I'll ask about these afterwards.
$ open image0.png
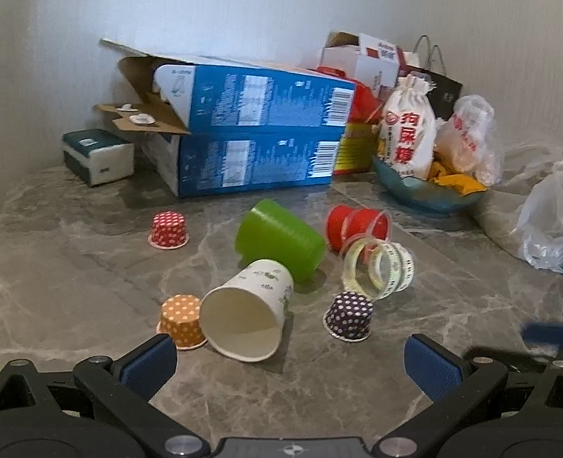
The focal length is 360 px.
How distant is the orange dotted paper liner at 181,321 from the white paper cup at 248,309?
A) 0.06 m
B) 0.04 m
A
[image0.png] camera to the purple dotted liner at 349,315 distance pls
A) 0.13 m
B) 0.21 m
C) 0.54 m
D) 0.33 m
D
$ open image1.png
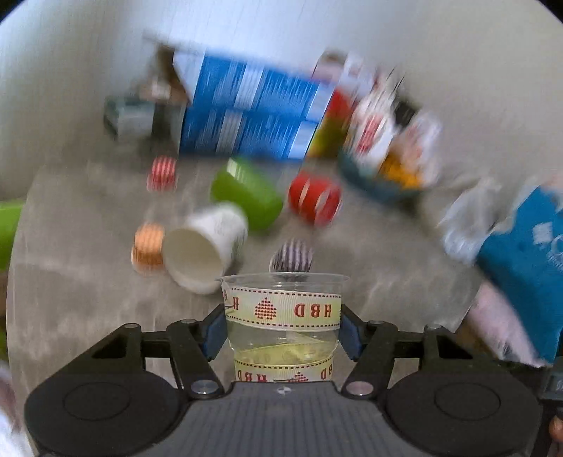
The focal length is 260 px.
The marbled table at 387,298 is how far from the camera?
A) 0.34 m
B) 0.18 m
A
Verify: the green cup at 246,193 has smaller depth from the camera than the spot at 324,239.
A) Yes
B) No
A
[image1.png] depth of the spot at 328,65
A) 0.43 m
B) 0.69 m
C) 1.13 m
B
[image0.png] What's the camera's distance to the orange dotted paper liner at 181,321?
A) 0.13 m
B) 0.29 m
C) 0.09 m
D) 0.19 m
B
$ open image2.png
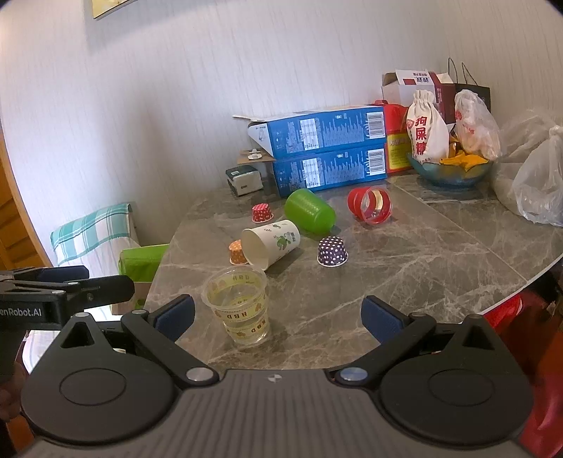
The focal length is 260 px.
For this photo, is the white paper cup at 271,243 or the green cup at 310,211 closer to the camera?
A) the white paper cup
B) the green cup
A
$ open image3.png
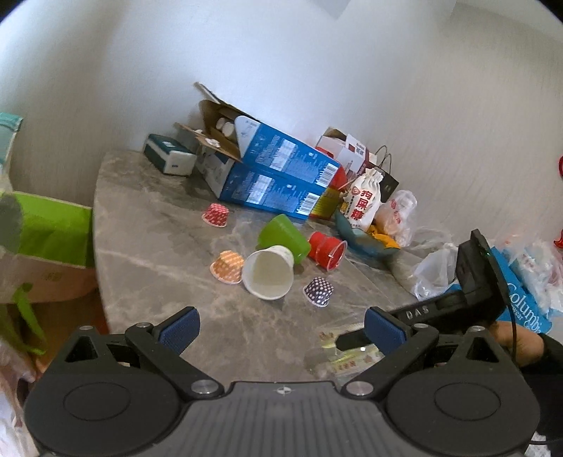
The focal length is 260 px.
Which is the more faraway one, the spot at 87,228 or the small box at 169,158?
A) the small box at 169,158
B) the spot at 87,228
A
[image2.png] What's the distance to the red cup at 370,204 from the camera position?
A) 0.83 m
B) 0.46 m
B
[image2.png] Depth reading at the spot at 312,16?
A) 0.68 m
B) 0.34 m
A
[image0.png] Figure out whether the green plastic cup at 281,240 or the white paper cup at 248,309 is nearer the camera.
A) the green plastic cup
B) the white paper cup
B
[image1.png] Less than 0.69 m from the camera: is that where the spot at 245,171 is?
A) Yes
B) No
A
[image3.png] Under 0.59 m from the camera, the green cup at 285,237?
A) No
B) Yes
B
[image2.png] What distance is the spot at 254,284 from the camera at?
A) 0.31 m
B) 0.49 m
A
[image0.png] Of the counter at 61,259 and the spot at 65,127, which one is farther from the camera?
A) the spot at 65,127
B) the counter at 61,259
A
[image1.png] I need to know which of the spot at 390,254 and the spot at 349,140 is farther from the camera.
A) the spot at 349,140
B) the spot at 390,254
A
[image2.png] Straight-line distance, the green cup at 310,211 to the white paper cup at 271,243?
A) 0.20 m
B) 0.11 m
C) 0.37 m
B
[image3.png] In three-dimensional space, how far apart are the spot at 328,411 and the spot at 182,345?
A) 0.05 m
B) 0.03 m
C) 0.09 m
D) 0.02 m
C
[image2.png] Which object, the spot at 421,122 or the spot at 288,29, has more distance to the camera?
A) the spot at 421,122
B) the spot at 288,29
B
